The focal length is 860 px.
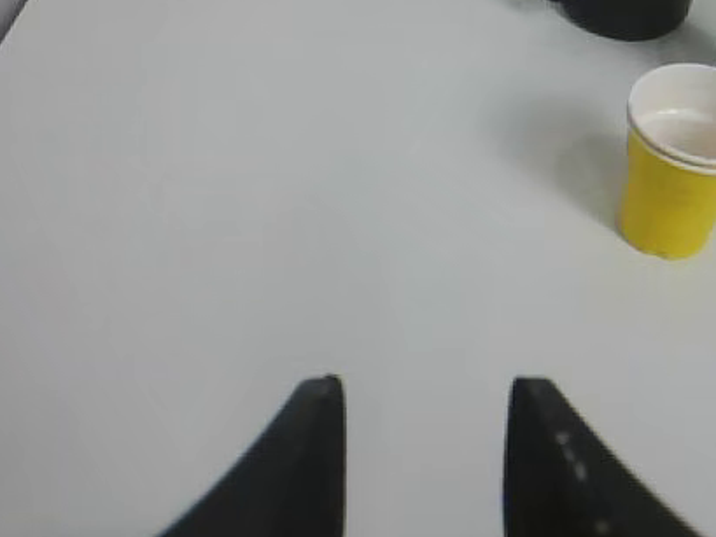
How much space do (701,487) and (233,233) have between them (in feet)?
0.841

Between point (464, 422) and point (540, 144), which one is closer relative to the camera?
point (464, 422)

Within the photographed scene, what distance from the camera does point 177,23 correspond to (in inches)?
22.89

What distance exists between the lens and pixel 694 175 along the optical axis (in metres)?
0.393

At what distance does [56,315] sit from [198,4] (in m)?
0.269

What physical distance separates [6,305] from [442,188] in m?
0.232

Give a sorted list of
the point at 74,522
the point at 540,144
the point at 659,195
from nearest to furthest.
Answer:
the point at 74,522
the point at 659,195
the point at 540,144

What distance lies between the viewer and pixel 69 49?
561mm

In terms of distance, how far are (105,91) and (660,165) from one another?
1.092 feet

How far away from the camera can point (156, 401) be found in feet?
1.299

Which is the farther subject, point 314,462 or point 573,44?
point 573,44

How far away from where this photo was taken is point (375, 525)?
0.359 m

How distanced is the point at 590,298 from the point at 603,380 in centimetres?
4.8

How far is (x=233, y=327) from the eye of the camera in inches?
16.58

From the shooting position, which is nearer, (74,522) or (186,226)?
(74,522)

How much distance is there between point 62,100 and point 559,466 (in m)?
0.497

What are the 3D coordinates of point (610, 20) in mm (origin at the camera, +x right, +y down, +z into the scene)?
(169, -167, 563)

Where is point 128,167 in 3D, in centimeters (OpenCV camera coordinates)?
(-12.9, -5.8, 49.2)

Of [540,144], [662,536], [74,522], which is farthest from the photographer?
[540,144]

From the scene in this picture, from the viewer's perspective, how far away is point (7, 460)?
0.379 metres

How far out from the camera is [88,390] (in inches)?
15.76

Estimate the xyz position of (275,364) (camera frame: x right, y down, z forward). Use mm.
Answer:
(-38, 45, 408)

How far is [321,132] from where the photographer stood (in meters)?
0.512
